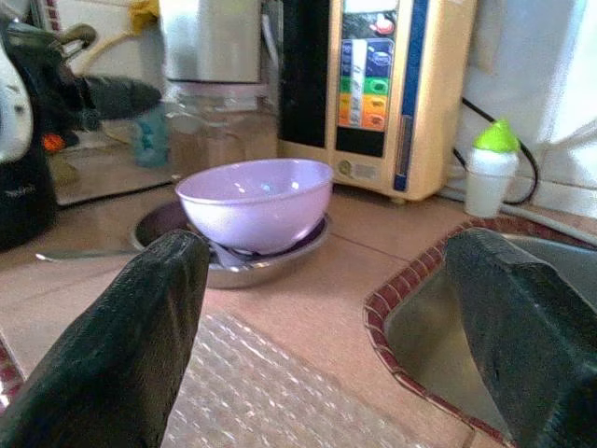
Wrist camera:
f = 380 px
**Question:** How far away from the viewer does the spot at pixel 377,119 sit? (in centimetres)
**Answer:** Roughly 45.1 centimetres.

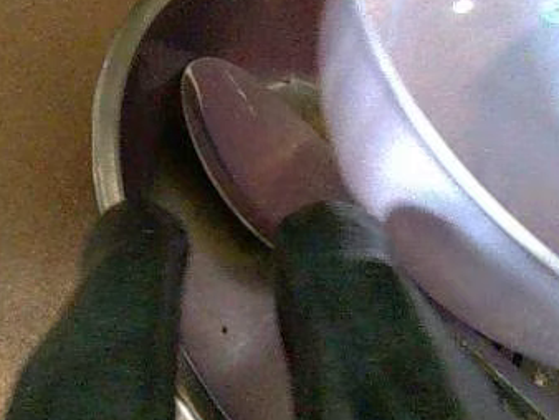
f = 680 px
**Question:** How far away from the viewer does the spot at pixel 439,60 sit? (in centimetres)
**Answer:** Roughly 18.9 centimetres.

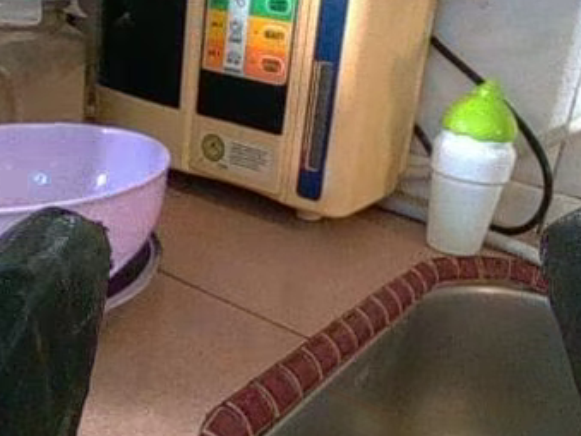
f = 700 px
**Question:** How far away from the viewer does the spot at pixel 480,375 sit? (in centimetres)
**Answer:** Roughly 47.5 centimetres.

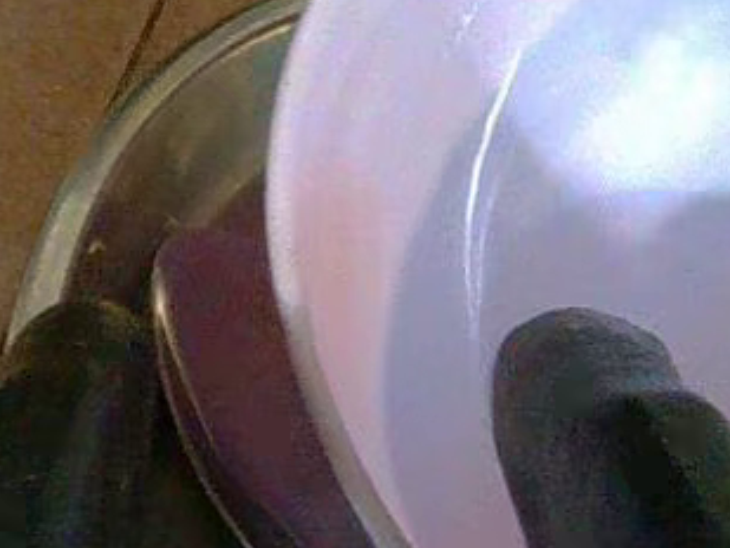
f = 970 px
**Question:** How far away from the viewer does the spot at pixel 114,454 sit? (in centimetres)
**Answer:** Roughly 7.2 centimetres.

